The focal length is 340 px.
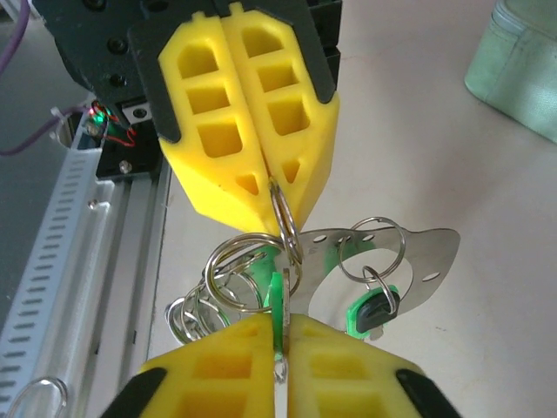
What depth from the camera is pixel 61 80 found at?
48.1cm

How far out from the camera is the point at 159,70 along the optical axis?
0.094 meters

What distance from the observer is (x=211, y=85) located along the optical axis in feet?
0.306

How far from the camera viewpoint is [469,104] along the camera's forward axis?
1.256 ft

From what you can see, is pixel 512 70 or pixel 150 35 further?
pixel 512 70

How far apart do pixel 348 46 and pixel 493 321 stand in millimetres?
377

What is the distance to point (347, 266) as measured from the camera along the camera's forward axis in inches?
11.48

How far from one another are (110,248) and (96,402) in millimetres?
131

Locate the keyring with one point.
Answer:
(403, 248)

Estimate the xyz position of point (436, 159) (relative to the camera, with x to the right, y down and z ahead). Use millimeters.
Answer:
(162, -50, 345)

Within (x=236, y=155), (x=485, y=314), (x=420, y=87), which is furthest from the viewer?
(x=420, y=87)

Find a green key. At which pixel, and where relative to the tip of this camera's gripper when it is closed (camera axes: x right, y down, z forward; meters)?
(277, 300), offset (-0.001, -0.010, -0.006)

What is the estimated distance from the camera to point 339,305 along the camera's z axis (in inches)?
10.81

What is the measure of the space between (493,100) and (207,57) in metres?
0.377

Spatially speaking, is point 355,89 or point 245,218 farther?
point 355,89

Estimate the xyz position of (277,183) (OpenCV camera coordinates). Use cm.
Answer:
(0.0, -0.7, 8.8)

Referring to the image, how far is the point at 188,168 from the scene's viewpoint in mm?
89

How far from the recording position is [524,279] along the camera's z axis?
27.1 cm

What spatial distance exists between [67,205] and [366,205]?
30.7 cm
